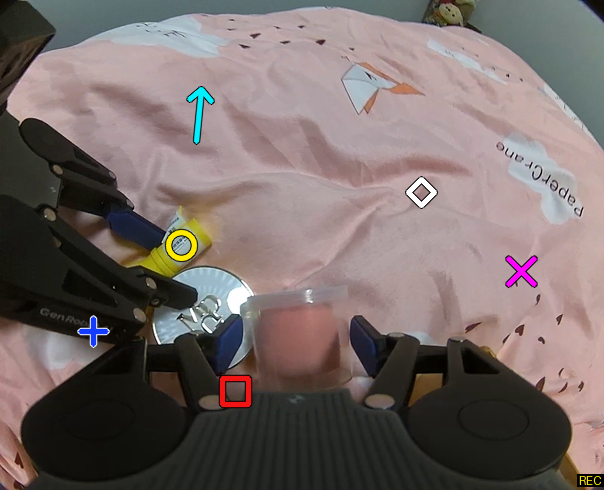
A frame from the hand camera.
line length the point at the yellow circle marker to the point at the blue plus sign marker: 0.102 meters
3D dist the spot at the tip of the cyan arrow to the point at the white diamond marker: 0.204 meters
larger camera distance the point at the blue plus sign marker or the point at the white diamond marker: the point at the white diamond marker
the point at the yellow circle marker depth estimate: 0.177 meters
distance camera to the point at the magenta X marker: 0.213 meters
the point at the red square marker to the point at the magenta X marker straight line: 0.275 meters
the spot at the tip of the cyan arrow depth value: 0.187 meters
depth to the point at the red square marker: 0.172 meters
